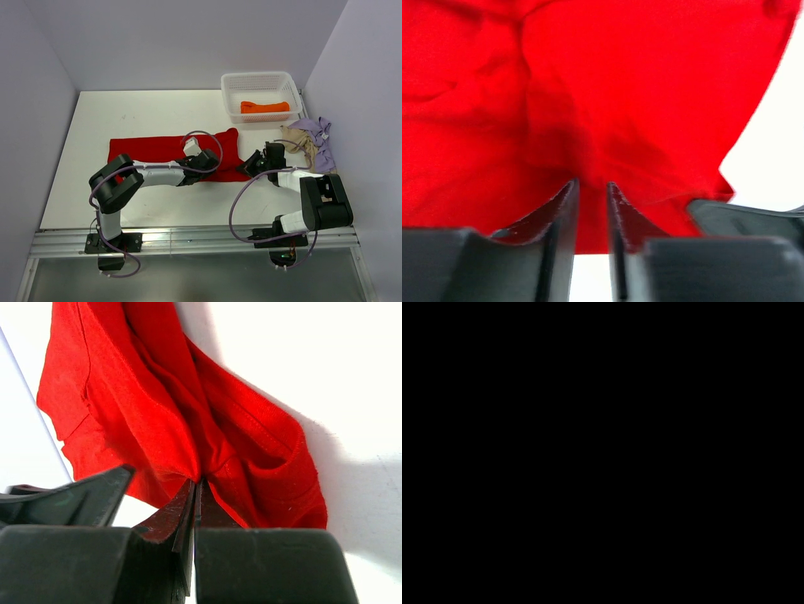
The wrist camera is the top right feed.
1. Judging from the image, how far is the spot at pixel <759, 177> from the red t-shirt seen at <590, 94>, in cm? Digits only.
25.1
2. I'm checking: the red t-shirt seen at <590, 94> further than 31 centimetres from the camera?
no
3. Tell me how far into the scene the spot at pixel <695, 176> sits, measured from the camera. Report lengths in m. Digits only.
0.196
